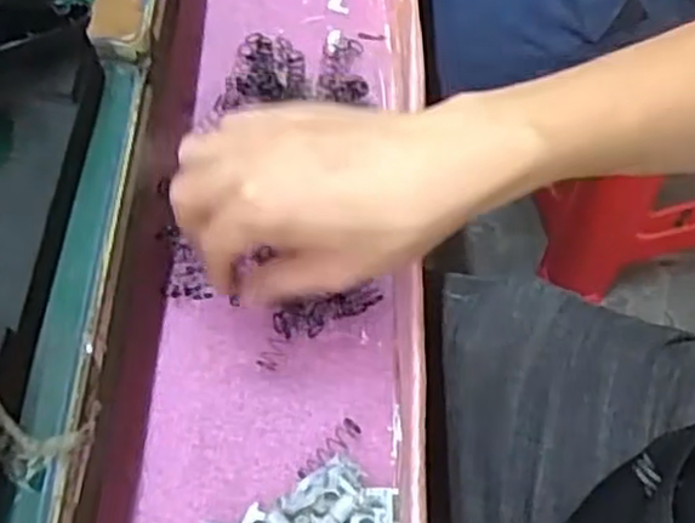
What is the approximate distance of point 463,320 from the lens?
1.895ft

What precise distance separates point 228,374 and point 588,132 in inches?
9.14

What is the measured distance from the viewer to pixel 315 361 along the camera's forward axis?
0.47 meters

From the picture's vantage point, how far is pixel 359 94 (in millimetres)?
541

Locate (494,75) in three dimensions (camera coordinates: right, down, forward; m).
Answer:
(0.133, -0.168, 0.740)

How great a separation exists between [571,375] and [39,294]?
0.32m

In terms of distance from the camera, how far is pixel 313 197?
0.35 meters

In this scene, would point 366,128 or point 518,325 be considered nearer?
point 366,128

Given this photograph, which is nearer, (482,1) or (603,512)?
(603,512)

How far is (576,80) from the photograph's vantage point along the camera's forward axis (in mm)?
378

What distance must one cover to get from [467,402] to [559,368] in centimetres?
6.4

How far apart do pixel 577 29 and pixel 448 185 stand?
0.42m

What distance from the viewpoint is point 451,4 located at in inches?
28.79

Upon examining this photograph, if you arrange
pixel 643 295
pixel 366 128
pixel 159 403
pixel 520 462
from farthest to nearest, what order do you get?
pixel 643 295 → pixel 520 462 → pixel 159 403 → pixel 366 128

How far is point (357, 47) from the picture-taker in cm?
57.7

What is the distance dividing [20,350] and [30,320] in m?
0.01

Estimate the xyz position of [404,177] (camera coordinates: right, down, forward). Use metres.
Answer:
(0.025, -0.037, 0.361)

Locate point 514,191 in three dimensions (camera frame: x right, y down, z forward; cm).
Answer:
(7.6, -3.2, 37.2)

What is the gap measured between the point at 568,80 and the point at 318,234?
13.8 cm

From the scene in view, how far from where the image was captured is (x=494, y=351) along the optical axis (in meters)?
0.56

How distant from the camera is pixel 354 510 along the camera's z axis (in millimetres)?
405

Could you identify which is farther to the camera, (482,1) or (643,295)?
(643,295)

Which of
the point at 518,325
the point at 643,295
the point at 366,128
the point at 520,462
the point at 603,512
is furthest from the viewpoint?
the point at 643,295
